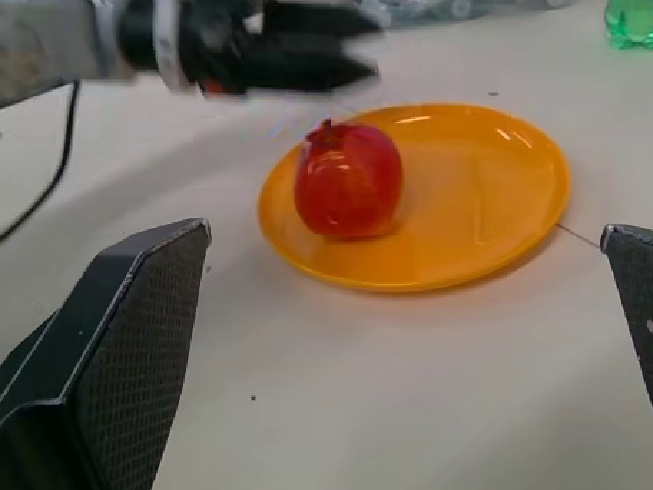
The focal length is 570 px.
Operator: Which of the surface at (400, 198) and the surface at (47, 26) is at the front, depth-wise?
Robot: The surface at (47, 26).
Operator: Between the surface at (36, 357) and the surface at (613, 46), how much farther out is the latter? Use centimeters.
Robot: ~45 cm.
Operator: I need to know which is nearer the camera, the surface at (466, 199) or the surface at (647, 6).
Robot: The surface at (466, 199).
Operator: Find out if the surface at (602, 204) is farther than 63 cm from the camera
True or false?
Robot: False.
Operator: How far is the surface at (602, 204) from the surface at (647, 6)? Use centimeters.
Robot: ~26 cm.
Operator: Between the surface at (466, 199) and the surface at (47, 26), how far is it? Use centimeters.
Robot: ~27 cm.
